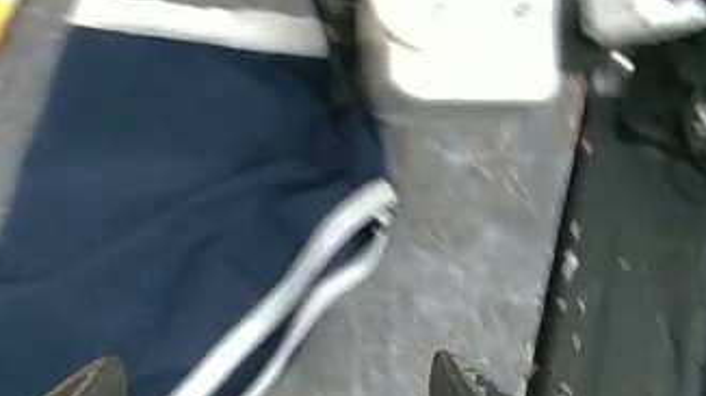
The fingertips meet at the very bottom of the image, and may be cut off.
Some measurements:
For the fingers to line up with the navy fabric near (185,163), the hand should shift 1.5 inches to the left.
Along where the gripper points, the separation between its tips and the navy fabric near (185,163) is 6.5 inches.
